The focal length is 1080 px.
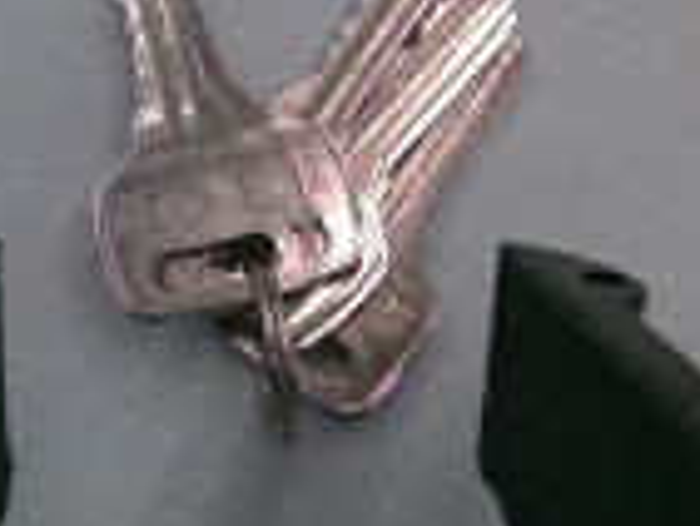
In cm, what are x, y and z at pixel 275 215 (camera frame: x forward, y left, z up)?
(12.7, 0.9, 0.5)

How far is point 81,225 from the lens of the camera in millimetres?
130

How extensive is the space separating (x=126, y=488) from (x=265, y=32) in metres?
0.06

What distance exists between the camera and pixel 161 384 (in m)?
0.13

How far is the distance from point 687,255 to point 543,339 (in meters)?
0.05

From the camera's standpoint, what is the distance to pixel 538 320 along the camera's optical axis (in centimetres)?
9.6

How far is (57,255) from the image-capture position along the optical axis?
12.8 cm

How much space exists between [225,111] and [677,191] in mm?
56

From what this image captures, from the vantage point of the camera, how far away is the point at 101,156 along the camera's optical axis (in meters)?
0.13

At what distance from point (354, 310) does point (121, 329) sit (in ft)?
0.09

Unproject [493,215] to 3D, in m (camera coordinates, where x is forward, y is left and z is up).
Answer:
(0.138, -0.017, 0.006)

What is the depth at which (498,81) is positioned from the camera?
0.459 feet

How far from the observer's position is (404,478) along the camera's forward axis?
13.1 cm

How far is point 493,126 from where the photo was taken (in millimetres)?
139

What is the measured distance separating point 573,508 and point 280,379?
0.05 meters

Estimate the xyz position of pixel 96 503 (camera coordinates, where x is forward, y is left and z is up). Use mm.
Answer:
(125, 30, -29)

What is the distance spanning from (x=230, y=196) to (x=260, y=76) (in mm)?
18

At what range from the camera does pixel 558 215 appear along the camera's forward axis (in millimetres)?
139
